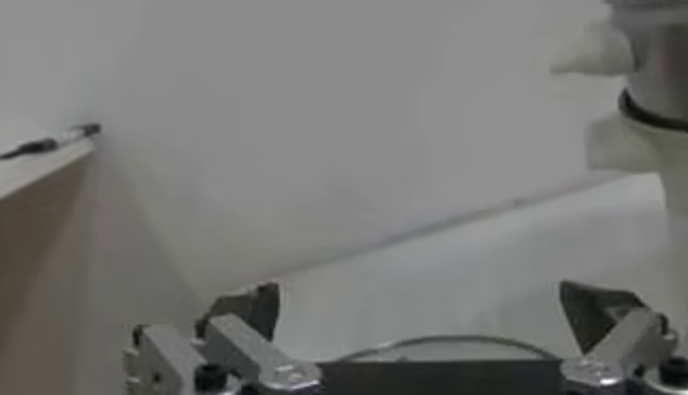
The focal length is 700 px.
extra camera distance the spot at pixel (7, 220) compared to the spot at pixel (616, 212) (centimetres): 19
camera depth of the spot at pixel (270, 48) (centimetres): 73
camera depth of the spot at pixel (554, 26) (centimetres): 68
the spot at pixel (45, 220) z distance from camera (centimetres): 82
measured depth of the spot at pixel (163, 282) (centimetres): 83
